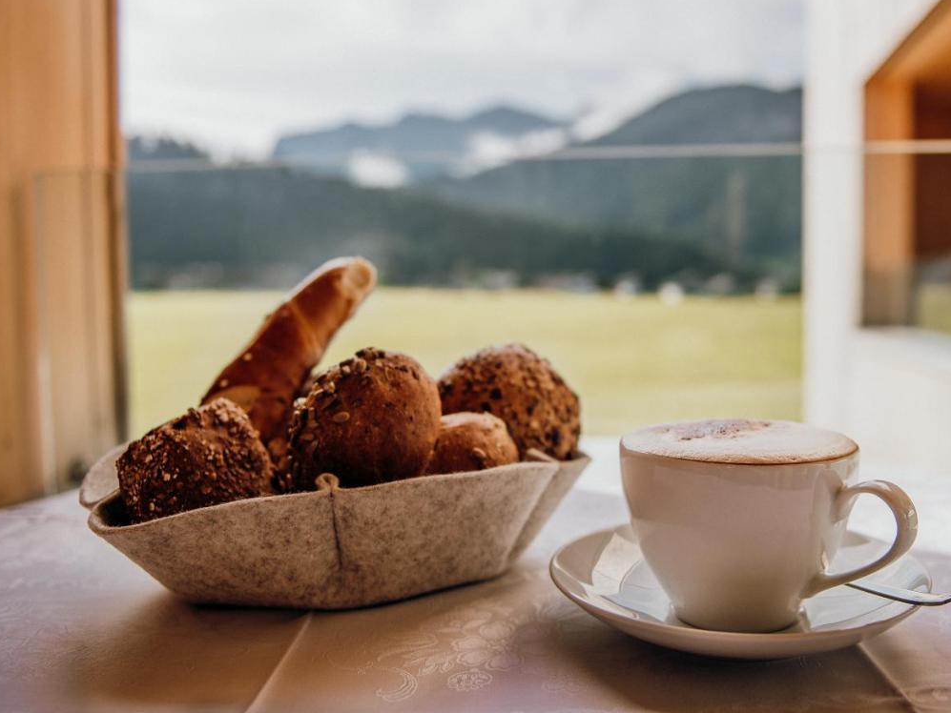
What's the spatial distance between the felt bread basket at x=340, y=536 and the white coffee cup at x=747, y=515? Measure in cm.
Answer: Close to 17.5 cm.
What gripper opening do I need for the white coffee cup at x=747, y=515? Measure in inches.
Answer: About 4.6 in across.
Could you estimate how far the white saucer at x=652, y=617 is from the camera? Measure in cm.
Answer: About 51.6 cm from the camera.
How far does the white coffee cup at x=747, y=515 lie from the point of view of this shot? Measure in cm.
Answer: It's about 47.8 cm away.
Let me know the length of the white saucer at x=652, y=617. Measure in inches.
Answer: It's about 6.2 in long.
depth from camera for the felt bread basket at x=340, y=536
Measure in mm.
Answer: 521 mm, roughly.
